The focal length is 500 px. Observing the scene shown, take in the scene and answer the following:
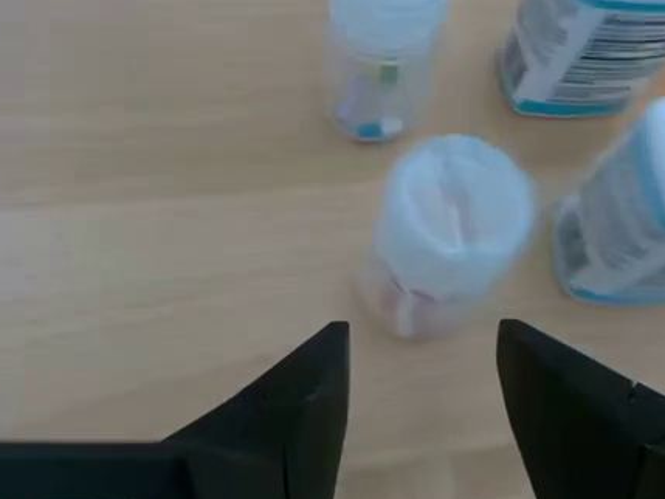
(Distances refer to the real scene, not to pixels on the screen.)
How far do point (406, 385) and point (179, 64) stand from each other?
137 mm

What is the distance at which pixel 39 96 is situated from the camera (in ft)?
0.586

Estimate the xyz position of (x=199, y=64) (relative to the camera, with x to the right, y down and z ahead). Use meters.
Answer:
(-0.048, -0.067, 0.186)

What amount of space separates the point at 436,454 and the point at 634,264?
0.245 ft

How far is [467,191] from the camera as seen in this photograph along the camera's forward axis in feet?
0.341

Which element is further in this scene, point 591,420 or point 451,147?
point 451,147

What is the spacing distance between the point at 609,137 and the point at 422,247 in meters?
0.123

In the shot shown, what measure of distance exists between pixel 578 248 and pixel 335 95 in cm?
9.1

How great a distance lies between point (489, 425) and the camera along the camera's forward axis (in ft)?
0.463

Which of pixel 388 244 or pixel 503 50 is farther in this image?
pixel 503 50

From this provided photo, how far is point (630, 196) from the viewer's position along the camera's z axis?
0.117 meters

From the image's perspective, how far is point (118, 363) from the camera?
0.479 feet

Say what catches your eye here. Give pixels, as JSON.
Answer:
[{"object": "clear bottle", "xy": [450, 227]}]

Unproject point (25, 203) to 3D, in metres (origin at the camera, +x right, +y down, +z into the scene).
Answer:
(-0.095, -0.014, 0.164)

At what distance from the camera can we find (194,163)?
0.561 feet

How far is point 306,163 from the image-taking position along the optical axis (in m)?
0.172

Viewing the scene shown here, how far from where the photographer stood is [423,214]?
4.03 inches

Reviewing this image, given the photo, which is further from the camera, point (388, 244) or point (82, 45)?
point (82, 45)
